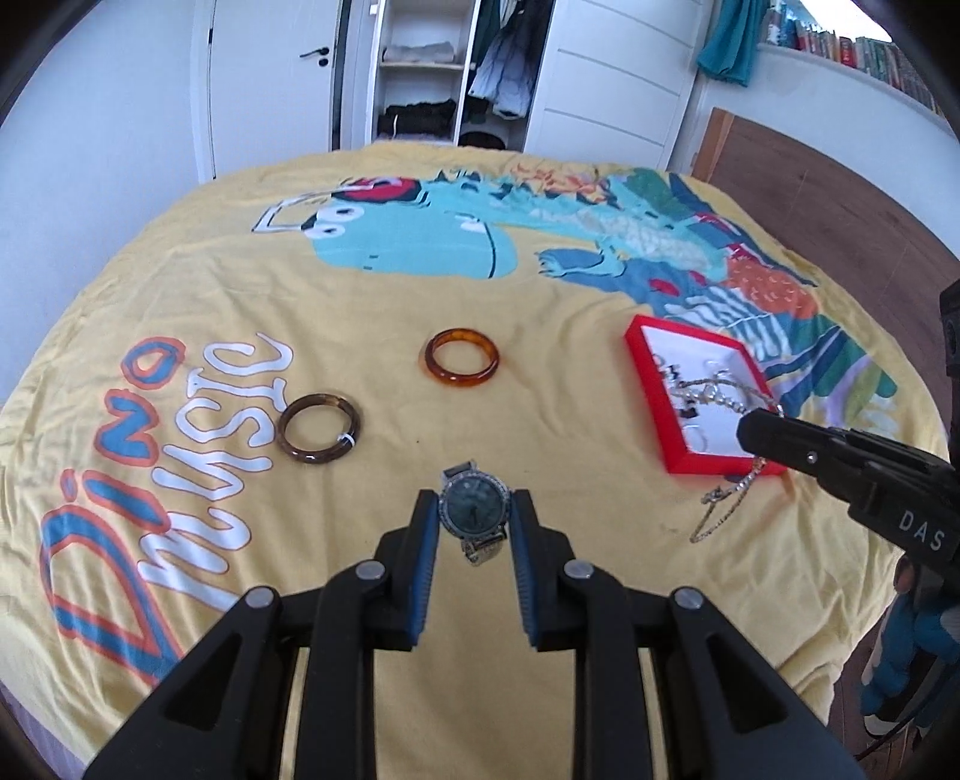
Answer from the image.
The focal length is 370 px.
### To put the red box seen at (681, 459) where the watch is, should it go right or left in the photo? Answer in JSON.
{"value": "left"}

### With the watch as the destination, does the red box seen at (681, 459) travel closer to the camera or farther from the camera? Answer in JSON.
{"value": "closer"}

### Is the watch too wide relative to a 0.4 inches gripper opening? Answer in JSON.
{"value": true}

